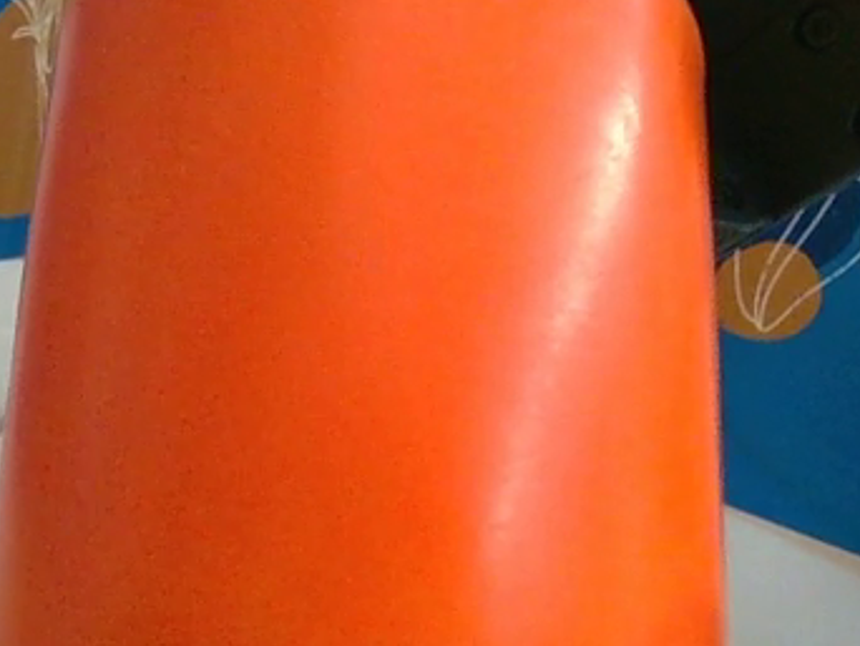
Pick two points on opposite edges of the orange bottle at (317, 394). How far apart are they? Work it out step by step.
Actual span ≈ 4.6 cm
Opposite edges: (13, 394), (712, 394)
Apparent span = 712 − 13 = 699 px
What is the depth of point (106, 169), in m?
0.06
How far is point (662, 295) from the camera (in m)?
0.06
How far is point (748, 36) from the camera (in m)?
0.13
